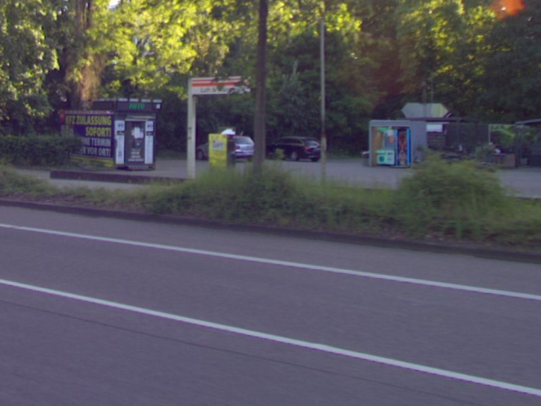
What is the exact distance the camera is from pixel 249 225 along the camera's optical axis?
13.1 meters

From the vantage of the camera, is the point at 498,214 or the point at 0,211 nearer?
the point at 498,214

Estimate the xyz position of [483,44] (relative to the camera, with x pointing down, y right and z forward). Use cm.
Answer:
(-1196, 1578, 6161)

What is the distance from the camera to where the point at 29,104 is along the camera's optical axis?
34921mm

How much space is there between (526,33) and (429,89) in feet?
25.5

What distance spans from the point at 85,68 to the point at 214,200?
3426cm

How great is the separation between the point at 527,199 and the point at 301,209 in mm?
3419

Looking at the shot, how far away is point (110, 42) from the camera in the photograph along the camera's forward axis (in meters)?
43.1

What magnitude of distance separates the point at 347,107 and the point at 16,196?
3880 cm

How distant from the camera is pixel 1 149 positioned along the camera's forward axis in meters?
33.3

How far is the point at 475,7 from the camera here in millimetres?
71099

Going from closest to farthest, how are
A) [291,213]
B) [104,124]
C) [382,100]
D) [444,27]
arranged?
1. [291,213]
2. [104,124]
3. [444,27]
4. [382,100]

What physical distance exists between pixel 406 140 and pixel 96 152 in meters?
15.3

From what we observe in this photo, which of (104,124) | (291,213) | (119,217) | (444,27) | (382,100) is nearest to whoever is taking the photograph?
(291,213)

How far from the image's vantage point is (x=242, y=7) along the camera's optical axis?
516 inches

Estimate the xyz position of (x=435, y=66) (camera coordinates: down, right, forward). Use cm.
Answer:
(-964, 1146, 5722)

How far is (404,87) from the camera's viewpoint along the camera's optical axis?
62755 millimetres

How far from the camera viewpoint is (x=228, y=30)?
52.3ft

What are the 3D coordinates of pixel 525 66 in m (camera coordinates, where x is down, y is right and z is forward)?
(-8.40, 15.32, 50.59)

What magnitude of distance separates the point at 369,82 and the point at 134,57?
1715 cm

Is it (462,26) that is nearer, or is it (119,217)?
(119,217)

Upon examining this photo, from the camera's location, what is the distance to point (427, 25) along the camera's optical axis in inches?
2097

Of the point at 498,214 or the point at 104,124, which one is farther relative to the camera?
the point at 104,124
